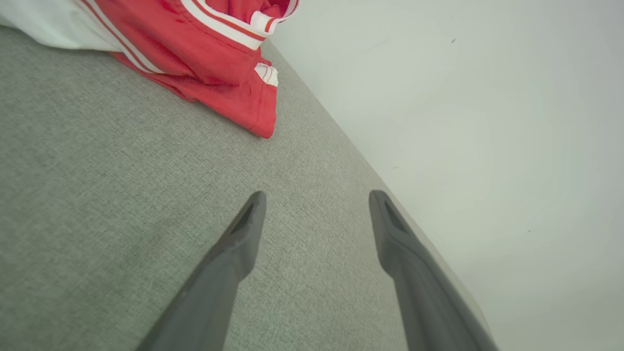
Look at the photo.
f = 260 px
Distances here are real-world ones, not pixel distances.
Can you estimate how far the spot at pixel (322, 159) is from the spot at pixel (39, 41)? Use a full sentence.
Measured point to point, the spot at pixel (39, 41) and the spot at pixel (322, 159) are 247 millimeters apart.
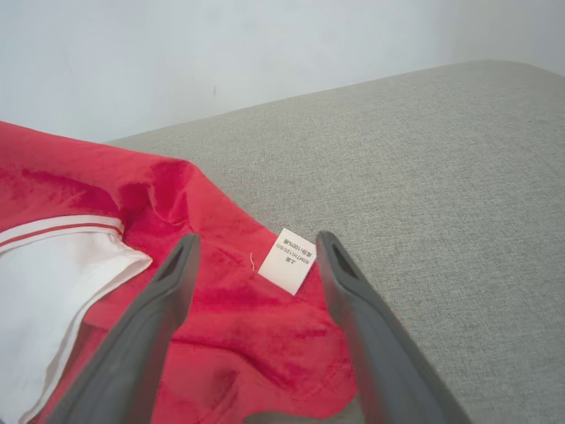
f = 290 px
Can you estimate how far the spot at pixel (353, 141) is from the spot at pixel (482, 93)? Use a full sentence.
Measured point to point, the spot at pixel (482, 93) and the spot at pixel (353, 141) are 167 millimeters apart.
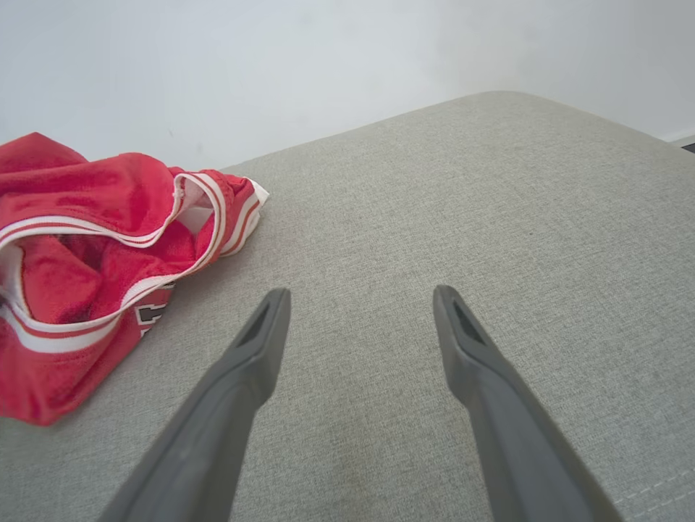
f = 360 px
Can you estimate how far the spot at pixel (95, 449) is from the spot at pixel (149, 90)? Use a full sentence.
Measured point to point, the spot at pixel (149, 90) and the spot at pixel (95, 449) are 572 millimeters apart.
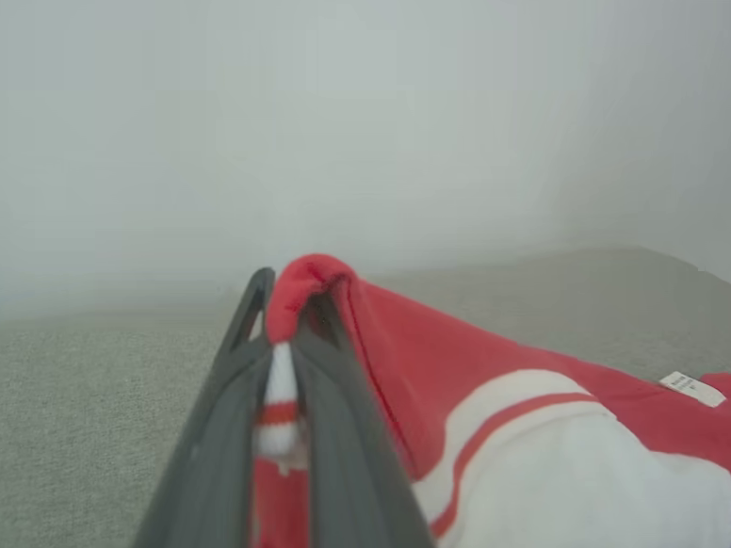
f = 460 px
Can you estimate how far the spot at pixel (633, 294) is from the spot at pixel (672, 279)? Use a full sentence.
Measured point to point, the spot at pixel (672, 279) and the spot at pixel (633, 294) are 103 millimeters apart.
